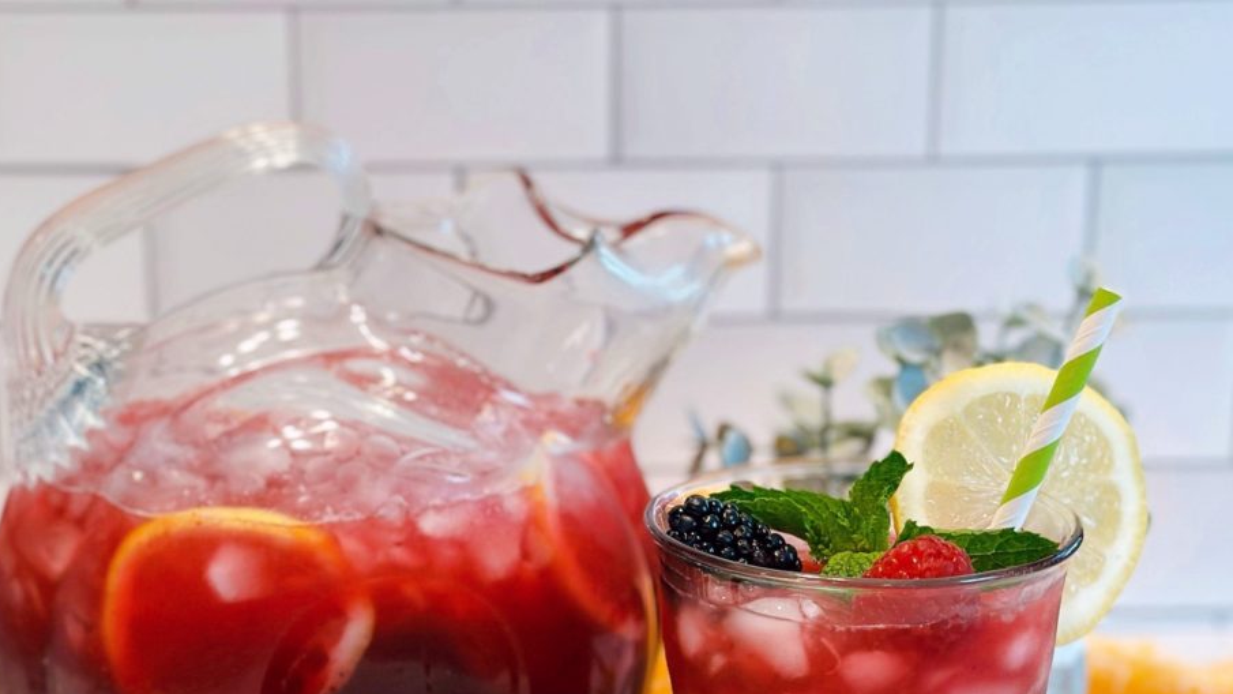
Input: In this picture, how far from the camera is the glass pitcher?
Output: 638 mm.
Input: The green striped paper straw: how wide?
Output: 6 mm.
